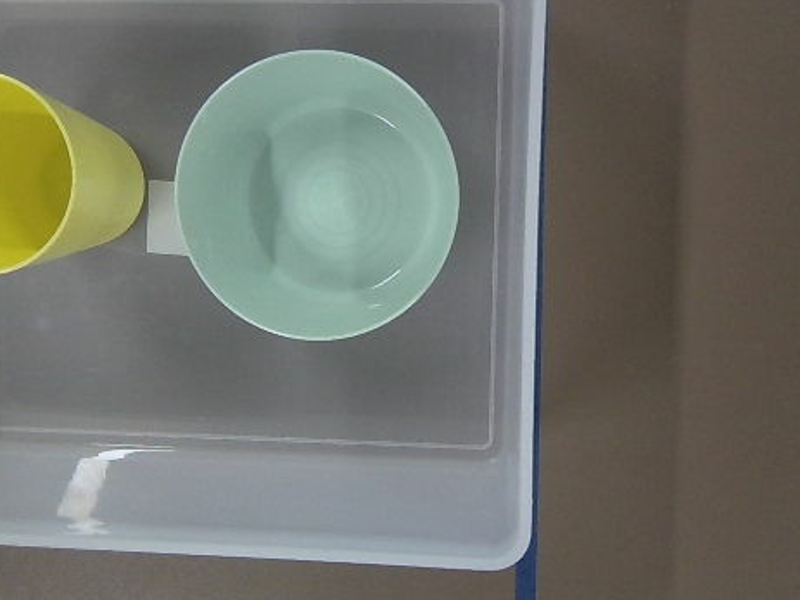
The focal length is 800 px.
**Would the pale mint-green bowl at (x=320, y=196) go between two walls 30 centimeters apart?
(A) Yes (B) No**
(A)

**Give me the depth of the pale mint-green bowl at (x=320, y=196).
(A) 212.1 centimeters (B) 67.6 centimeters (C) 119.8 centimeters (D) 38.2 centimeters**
(D)

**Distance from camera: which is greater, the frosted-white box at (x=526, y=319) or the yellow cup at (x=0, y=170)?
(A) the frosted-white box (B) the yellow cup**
(B)

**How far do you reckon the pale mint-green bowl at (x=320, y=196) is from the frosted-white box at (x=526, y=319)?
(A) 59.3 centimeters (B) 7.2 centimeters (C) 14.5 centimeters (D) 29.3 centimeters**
(C)

